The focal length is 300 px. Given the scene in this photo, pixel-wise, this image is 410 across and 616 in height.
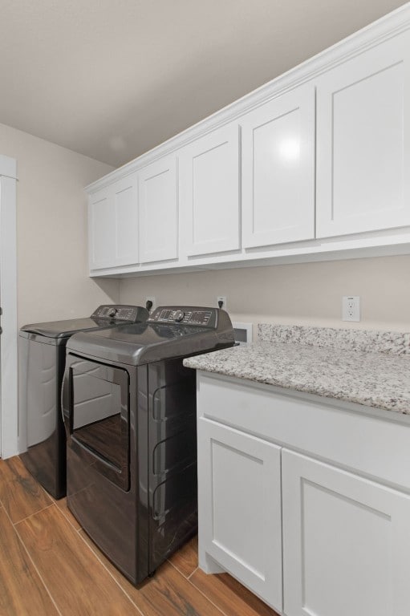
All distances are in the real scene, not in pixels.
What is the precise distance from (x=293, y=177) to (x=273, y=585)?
1.56 m

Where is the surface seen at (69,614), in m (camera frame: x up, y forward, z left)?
(-1.12, 1.08, 0.49)

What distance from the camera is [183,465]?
1.37 metres

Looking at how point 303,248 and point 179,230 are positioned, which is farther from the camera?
point 179,230

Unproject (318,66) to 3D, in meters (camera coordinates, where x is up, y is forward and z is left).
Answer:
(0.99, 1.22, -0.46)

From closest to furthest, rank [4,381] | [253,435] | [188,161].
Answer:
[253,435], [188,161], [4,381]

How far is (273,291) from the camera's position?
1.79 metres

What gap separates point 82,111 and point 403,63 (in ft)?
5.97

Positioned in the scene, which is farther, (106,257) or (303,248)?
(106,257)

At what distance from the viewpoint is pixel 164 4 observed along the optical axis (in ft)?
4.08

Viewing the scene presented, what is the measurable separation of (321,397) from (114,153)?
2554 millimetres

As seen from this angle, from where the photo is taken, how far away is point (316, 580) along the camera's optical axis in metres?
0.92

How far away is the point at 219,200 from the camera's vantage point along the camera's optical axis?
1.58m

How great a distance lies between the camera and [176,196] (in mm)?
1809

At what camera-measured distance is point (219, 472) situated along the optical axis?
1176 millimetres

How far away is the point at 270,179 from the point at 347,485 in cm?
123

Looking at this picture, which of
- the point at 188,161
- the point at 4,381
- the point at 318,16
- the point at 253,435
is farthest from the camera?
the point at 4,381

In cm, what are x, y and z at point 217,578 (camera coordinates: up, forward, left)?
(-112, 123, -5)

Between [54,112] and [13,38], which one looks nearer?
[13,38]

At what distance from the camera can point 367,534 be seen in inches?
32.0

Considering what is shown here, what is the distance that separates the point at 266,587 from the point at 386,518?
1.81ft

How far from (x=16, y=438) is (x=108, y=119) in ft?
7.77

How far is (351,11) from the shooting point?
1255 millimetres
